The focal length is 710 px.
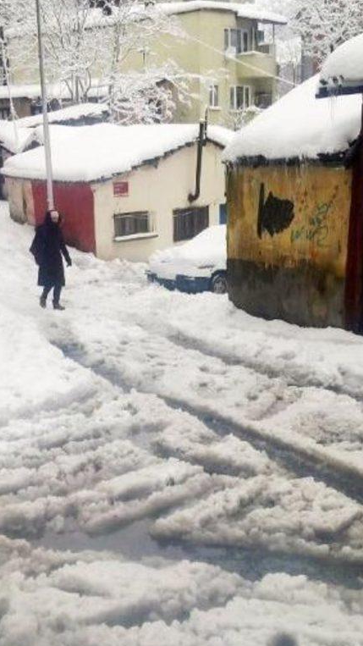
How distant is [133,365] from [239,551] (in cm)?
501

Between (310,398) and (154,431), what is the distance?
6.46 feet

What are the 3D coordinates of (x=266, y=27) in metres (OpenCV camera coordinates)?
(5.55, -19.11, 46.52)

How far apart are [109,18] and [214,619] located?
36237 mm

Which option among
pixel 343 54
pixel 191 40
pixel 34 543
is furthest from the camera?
pixel 191 40

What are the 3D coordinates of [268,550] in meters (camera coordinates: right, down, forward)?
(0.59, 1.53, 4.68)

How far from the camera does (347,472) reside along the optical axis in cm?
597

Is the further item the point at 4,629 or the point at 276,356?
the point at 276,356

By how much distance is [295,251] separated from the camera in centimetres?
1109

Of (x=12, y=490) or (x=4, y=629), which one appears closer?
(x=4, y=629)

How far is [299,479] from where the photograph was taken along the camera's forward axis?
584cm

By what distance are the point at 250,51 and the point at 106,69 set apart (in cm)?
953

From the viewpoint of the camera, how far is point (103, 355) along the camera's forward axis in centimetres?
1005

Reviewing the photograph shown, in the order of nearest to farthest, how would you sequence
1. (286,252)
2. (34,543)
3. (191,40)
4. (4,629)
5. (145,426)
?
(4,629) < (34,543) < (145,426) < (286,252) < (191,40)

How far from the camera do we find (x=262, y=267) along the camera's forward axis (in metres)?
11.9

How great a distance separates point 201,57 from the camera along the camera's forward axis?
127 feet

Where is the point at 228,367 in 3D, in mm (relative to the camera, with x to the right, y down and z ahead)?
(629, 597, 9338)

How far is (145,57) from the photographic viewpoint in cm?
3773

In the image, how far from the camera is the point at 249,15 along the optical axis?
39.8 metres

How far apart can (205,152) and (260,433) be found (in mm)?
17417

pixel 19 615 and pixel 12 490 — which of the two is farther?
pixel 12 490

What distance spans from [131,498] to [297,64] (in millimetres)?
60489

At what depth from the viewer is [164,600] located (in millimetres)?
4094
